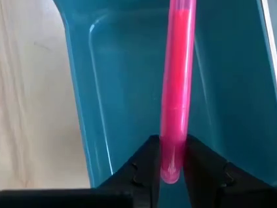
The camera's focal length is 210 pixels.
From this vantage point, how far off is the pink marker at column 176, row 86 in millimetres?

roughly 86 millimeters

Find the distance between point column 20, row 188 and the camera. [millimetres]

roughly 193 millimeters

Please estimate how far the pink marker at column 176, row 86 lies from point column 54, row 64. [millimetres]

roughly 155 millimeters

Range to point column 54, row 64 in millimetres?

roughly 205 millimeters

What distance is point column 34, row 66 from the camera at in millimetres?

roughly 203 millimeters

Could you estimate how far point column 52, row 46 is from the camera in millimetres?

roughly 206 millimeters

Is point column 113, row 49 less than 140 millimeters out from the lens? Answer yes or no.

no

